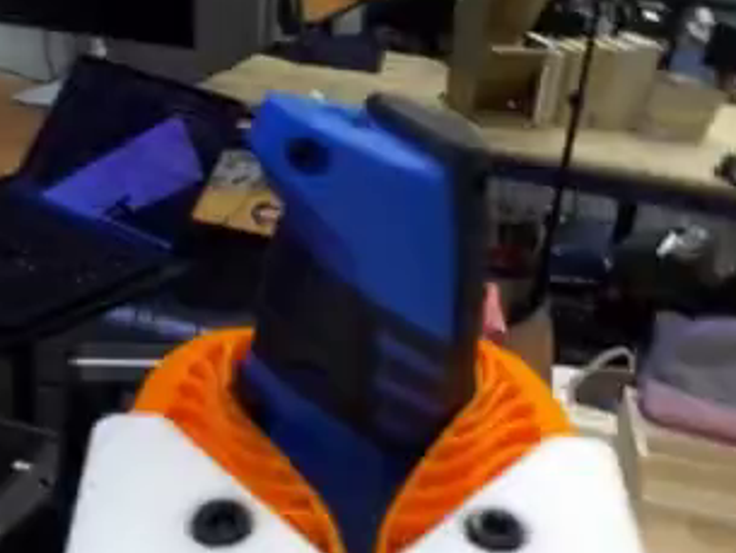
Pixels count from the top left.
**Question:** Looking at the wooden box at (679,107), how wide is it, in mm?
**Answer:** 161 millimeters

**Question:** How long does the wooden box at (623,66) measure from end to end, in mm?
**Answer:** 235 millimeters

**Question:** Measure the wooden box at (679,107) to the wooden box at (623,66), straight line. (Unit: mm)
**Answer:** 174 millimeters

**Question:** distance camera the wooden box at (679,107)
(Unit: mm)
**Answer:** 2173 millimeters

